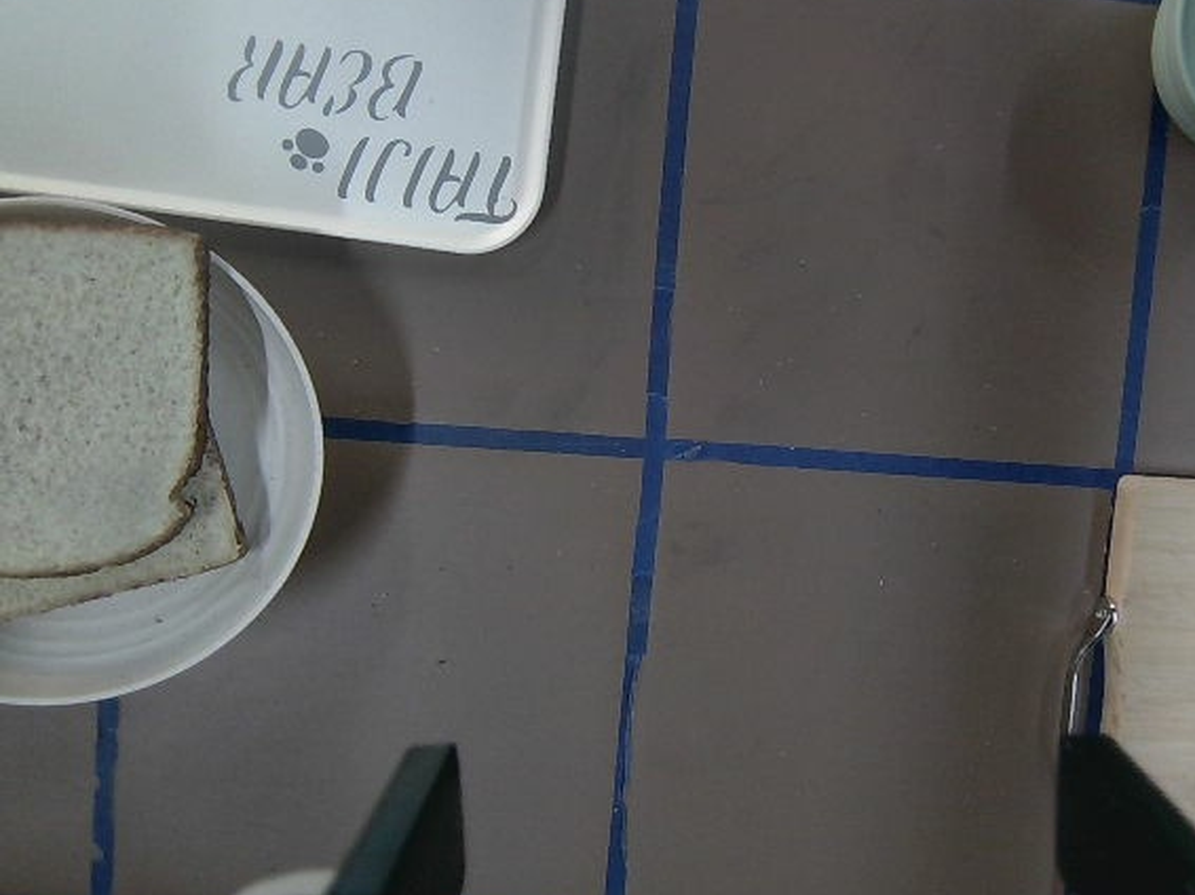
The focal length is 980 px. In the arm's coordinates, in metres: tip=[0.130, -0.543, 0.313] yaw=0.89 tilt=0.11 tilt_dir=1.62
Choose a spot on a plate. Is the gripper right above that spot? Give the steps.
Plate: at (106, 649)
Spot straight below the gripper: (652, 517)
Offset right in the image ≈ -0.245 m
Offset up in the image ≈ -0.049 m
Image right, in the arm's axes = (cos(yaw), sin(yaw)) = (cos(0.89), sin(0.89)) = (0.629, 0.777)
Image up, in the arm's axes = (-sin(yaw), cos(yaw)) = (-0.777, 0.629)
Move = offset right · image right + offset up · image up = -0.245 · (0.629, 0.777) + (-0.049) · (-0.777, 0.629) = (-0.116, -0.221) m
Target = tip + move = (0.130, -0.543) + (-0.116, -0.221) = (0.014, -0.764) m
Distance to move = √((-0.116)² + (-0.221)²) = 0.250 m
Lined up (within 0.02 m)? 0.250 ≥ 0.02, so no
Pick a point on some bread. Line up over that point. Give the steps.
Bread: at (100, 300)
Spot straight below the gripper: (652, 517)
Offset right in the image ≈ -0.215 m
Offset up in the image ≈ 0.100 m
Image right, in the arm's axes = (cos(yaw), sin(yaw)) = (cos(0.89), sin(0.89)) = (0.629, 0.777)
Image up, in the arm's axes = (-sin(yaw), cos(yaw)) = (-0.777, 0.629)
Move = offset right · image right + offset up · image up = -0.215 · (0.629, 0.777) + 0.100 · (-0.777, 0.629) = (-0.213, -0.104) m
Target = tip + move = (0.130, -0.543) + (-0.213, -0.104) = (-0.083, -0.647) m
Distance to move = √((-0.213)² + (-0.104)²) = 0.237 m
Lined up before moving (within 0.02 m)? 0.237 ≥ 0.02, so no
